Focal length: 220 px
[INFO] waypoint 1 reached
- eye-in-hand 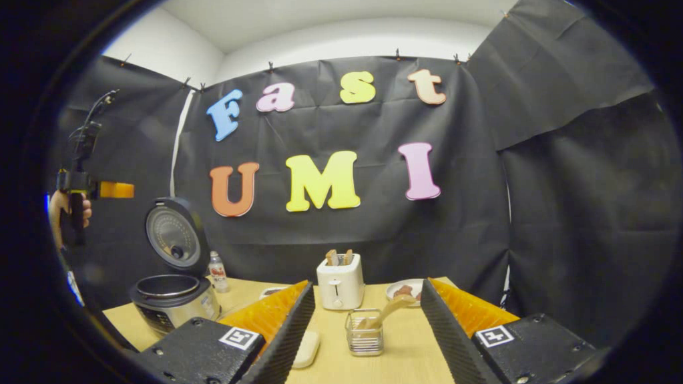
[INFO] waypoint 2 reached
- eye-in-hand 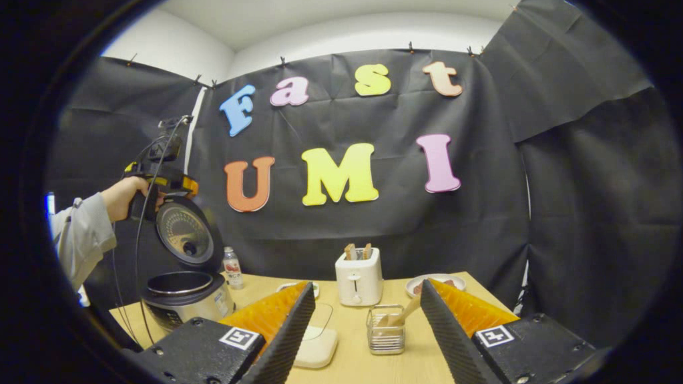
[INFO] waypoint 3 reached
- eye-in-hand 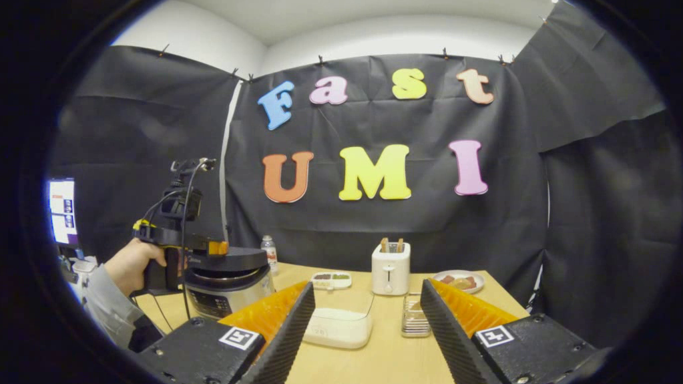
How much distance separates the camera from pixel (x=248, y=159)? 1268 mm.
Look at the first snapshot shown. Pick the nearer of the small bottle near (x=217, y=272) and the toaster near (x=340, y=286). The toaster.
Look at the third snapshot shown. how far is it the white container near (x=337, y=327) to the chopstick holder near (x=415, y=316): 180 mm.
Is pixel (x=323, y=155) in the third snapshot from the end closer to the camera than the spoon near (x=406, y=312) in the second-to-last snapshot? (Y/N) N.
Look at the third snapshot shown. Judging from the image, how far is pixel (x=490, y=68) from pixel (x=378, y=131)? 916 mm.
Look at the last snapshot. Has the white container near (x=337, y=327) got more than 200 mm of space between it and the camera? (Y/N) Y.
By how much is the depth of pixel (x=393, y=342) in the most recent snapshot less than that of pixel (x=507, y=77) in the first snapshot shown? 284 mm.
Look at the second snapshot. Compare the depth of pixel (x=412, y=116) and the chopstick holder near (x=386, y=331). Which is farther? Pixel (x=412, y=116).
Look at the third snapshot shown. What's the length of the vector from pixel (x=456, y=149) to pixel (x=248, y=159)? 1205 mm.
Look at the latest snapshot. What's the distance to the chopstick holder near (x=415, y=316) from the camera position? 388 mm.
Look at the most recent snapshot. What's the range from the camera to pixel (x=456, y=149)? 929 mm.
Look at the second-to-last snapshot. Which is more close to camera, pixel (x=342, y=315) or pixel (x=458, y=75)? Pixel (x=342, y=315).
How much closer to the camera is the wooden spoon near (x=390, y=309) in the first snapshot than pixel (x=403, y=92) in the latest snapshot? 748 mm.
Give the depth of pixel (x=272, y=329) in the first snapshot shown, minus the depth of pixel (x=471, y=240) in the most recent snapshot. -783 mm.
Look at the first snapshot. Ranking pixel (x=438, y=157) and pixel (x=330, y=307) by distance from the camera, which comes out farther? Pixel (x=438, y=157).
